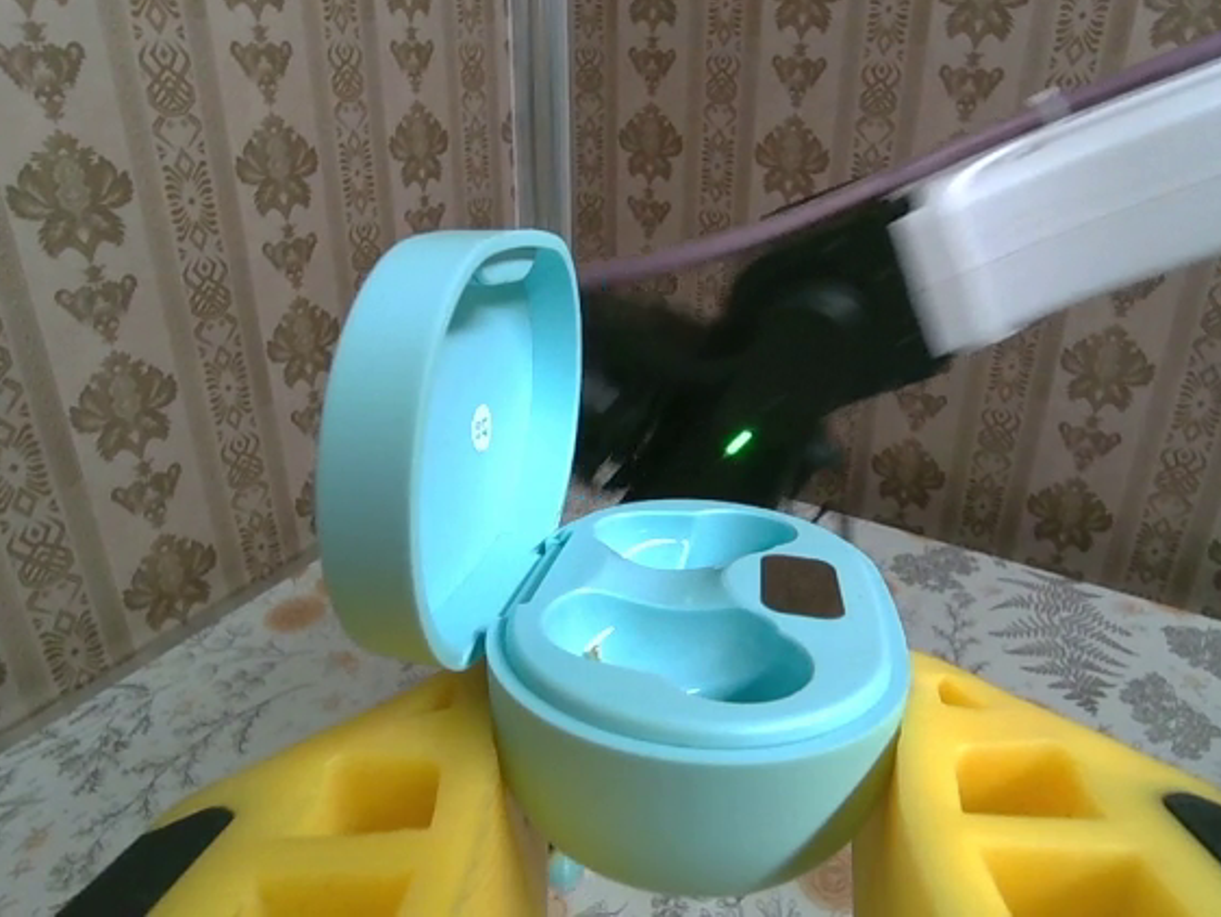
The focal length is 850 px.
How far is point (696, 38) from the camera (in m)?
0.738
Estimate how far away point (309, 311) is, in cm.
65.9
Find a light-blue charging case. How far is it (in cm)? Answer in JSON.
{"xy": [694, 733], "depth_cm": 6.6}
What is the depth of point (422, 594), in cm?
7.6
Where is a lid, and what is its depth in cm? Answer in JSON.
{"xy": [466, 524], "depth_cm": 9.7}
